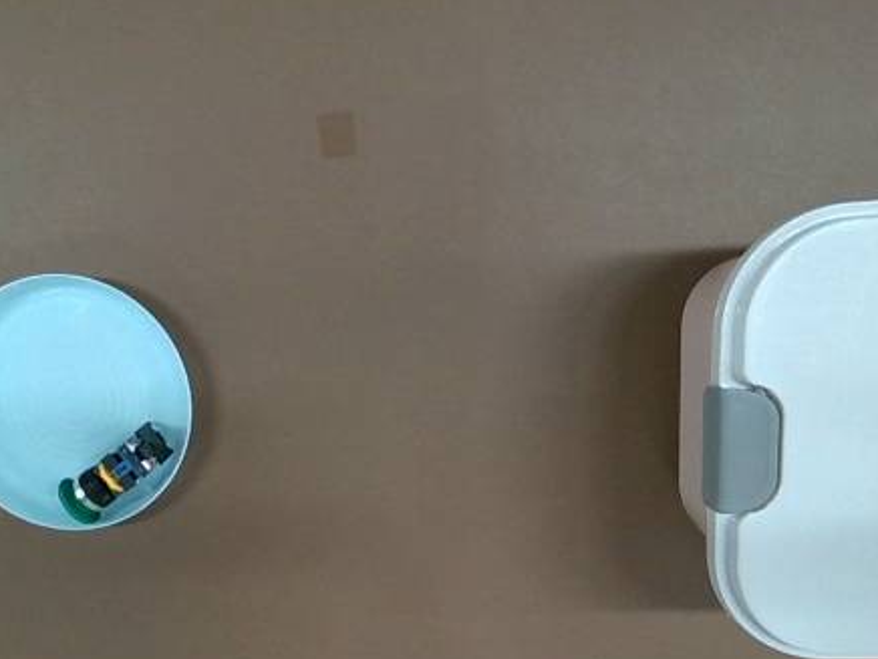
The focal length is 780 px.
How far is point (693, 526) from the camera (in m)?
0.551
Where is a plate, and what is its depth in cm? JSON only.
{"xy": [55, 367], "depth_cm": 56.5}
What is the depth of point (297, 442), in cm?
56.2
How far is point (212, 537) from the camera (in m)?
0.579
